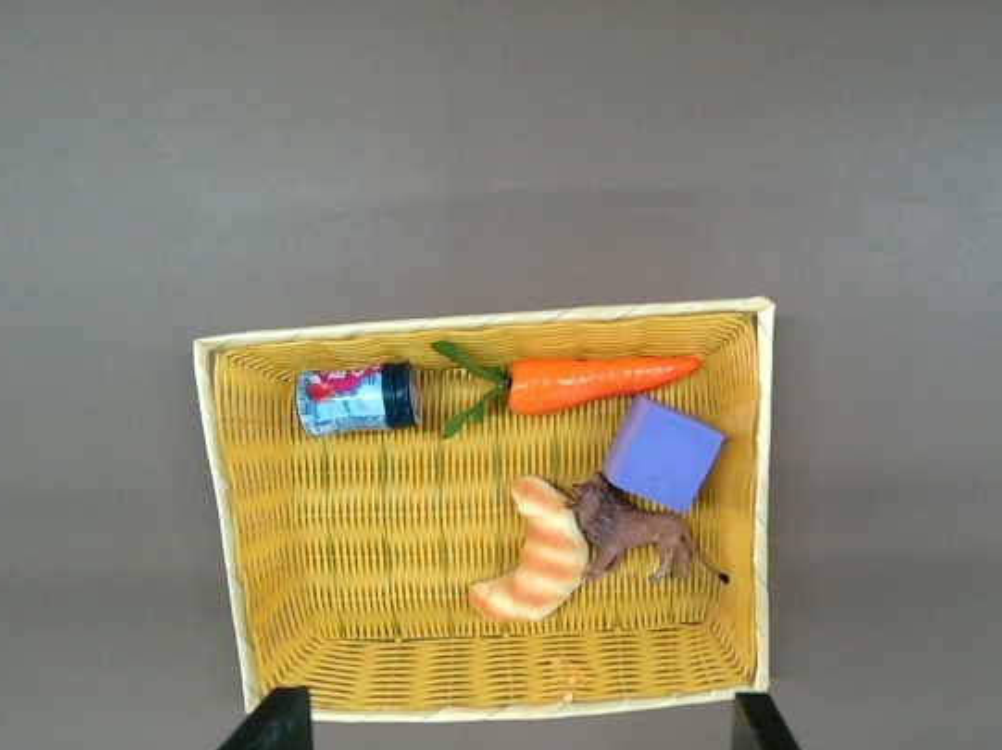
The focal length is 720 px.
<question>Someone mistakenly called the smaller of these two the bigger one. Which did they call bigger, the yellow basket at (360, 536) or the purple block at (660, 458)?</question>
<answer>The purple block.</answer>
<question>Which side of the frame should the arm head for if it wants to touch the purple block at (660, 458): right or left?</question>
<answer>Right.</answer>
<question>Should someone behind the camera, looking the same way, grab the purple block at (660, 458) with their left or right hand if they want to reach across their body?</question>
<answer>Left.</answer>
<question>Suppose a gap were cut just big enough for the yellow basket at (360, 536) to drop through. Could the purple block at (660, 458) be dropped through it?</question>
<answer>Yes.</answer>
